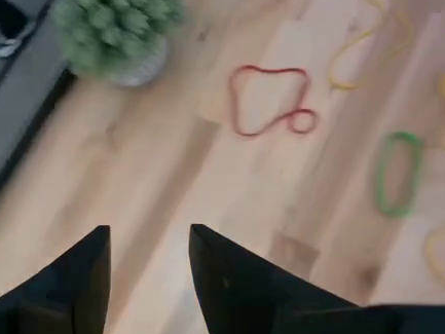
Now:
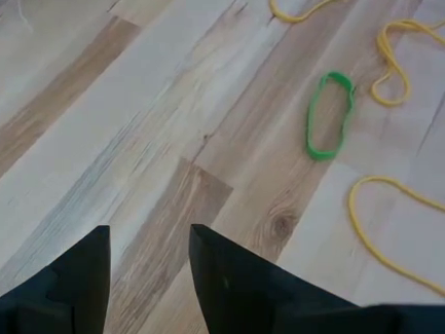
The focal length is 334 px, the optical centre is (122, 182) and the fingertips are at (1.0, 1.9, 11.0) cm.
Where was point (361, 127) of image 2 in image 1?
[432, 179]
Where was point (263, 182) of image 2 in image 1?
[345, 242]
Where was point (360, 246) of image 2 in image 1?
[443, 288]
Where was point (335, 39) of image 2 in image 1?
[396, 95]
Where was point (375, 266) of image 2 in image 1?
out of view
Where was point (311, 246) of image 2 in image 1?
[397, 293]
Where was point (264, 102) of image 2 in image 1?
[337, 170]
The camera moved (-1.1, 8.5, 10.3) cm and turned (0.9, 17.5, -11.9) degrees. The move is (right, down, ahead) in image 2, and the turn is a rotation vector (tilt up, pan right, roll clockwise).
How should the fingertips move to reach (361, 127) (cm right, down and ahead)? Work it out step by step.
Match in image 1: (432, 179)
Lens distortion: small
Corrected for the turn = (432, 179) rotated by (-0.9, -17.5, 11.9) degrees = (276, 227)
Disparity in y = 227 - 127 = 100 px
Pixels from centre = 227 - 182 = 45 px
Depth = (focal length · move down - pixels from centre · move ahead) / disparity = (334 · 8.5 - 45 · 10.3) / 100 = (2839 - 463.5) / 100 = 2375.5 / 100 = 23.8 cm
Right of the camera ≈ 17.2 cm
Down from the camera ≈ -3.9 cm
Offset = (right, down, depth) - fingertips = (17.2, -3.9, 23.8) - (1.0, 1.9, 11.0) = (16.2, -5.8, 12.8) cm
Between the fingers? no
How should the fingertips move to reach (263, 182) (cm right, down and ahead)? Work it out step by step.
Match in image 1: (345, 242)
Lens distortion: small
Corrected for the turn = (345, 242) rotated by (-0.9, -17.5, 11.9) degrees = (206, 269)
Disparity in y = 269 - 182 = 87 px
Pixels from centre = 269 - 182 = 87 px
Depth = (focal length · move down - pixels from centre · move ahead) / disparity = (334 · 8.5 - 87 · 10.3) / 87 = (2839 - 896.1) / 87 = 1942.9 / 87 = 22.3 cm
Right of the camera = (x - centre x) · depth / focal length = (263 - 122) · 22.3 / 334 = 9.4 cm
Down from the camera = (y - centre y) · depth / focal length = (182 - 182) · 22.3 / 334 = 0.0 cm
Offset = (right, down, depth) - fingertips = (9.4, 0.0, 22.3) - (1.0, 1.9, 11.0) = (8.4, -1.9, 11.3) cm
Between the fingers? no
